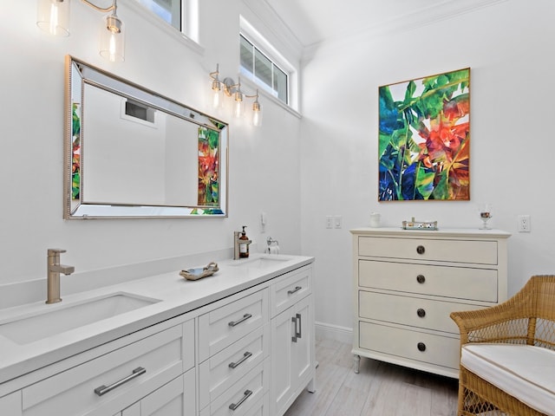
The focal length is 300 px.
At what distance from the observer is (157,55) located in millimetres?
1539

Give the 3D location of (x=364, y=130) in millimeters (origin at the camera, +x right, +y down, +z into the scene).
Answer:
(797, -709, 2740)

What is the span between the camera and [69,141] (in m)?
1.16

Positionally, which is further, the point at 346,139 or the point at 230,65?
the point at 346,139

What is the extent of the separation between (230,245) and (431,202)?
166 cm

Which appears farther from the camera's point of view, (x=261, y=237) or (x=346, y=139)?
(x=346, y=139)

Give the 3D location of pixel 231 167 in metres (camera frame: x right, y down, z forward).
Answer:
(-0.31, -0.28, 2.07)

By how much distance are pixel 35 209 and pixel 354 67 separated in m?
2.69

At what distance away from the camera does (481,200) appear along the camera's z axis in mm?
2279

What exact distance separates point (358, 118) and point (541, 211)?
155cm

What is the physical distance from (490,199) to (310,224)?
4.90 feet

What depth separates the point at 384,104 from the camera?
2.64m

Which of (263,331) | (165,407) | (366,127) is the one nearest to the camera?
(165,407)

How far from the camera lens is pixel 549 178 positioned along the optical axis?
2084mm

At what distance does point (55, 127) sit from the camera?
3.70 ft

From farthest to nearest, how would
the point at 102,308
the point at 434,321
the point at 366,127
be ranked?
the point at 366,127 > the point at 434,321 > the point at 102,308

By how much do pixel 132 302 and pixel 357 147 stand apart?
226 cm

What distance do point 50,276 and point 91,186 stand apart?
0.38 m

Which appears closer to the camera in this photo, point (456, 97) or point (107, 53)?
point (107, 53)

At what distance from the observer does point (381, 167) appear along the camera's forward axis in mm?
2637

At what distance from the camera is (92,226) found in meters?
1.24

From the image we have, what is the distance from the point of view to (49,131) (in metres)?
1.11

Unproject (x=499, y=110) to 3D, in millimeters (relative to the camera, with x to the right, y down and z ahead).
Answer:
(1654, -728, 2238)
